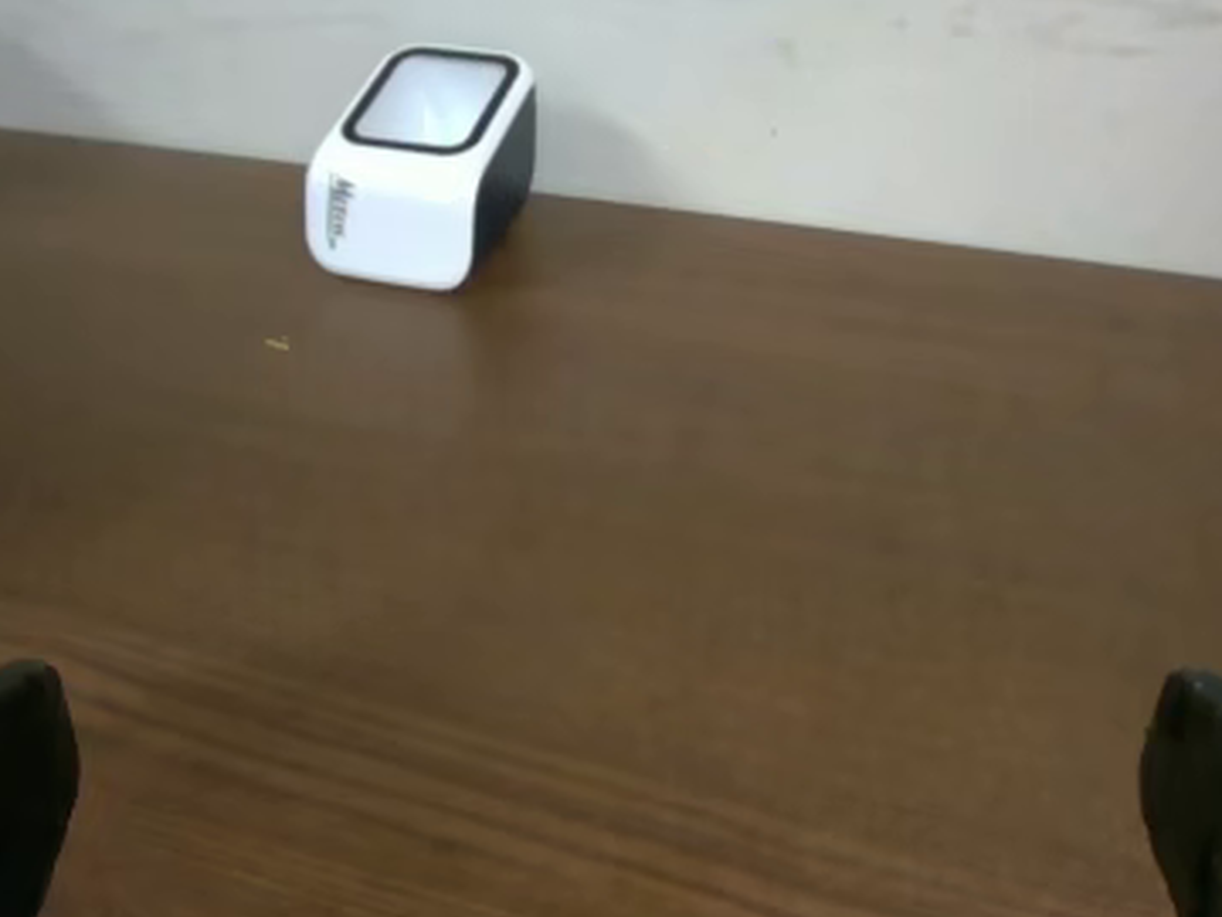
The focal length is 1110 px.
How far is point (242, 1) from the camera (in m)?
0.657
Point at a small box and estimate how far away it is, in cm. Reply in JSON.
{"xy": [429, 151], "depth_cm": 53.7}
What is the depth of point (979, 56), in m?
0.557
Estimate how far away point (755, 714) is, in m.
0.317
